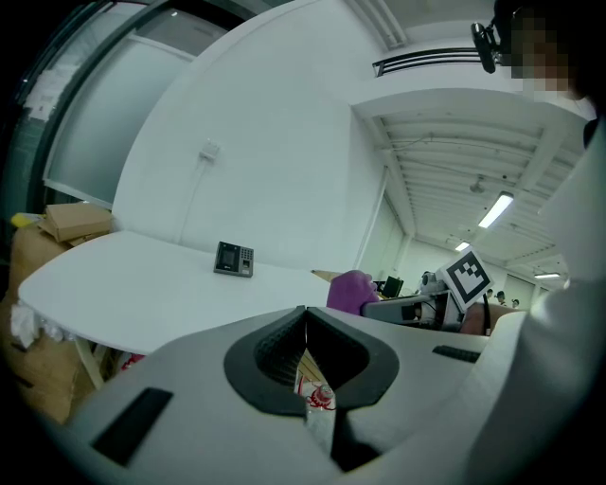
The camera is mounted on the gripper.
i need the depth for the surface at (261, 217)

0.89 m

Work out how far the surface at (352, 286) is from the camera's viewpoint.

0.22 m

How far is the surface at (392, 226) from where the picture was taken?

3.52 m

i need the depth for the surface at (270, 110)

0.69 m

